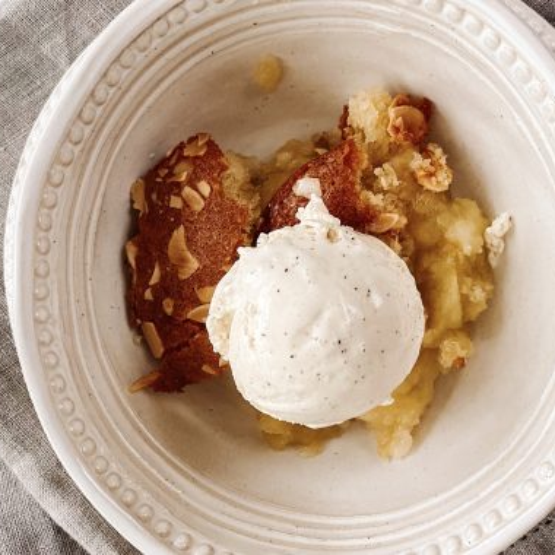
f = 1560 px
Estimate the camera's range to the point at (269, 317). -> 413 mm.
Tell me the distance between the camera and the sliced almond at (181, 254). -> 442 mm.
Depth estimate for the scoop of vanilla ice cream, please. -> 411 mm.
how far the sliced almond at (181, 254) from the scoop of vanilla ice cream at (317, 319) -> 52 mm.
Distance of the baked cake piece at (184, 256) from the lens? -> 442 mm.
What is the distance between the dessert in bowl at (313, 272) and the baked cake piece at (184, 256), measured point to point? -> 47 mm.
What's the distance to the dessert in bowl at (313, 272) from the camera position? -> 412 mm.
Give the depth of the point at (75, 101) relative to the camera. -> 422 mm.
